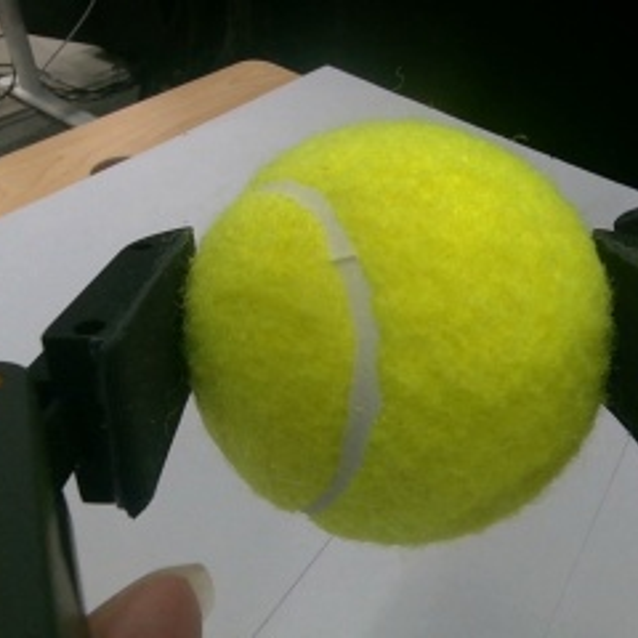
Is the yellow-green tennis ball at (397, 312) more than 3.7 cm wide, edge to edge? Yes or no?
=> Yes
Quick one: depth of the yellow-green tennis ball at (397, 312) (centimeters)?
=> Around 8.1 cm
